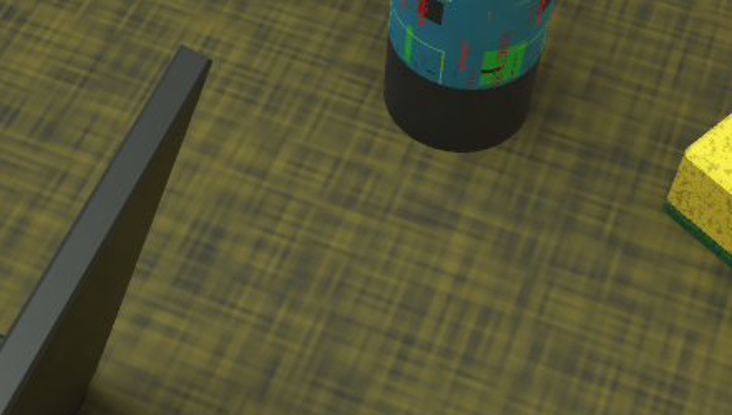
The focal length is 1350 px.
How far is pixel column 452, row 37 from where the picture was taken?
19 in
From where this photo was taken, how far away is pixel column 68, row 334?
11 in
Compute the depth of pixel column 595, row 339 in camera coordinates.
19 in
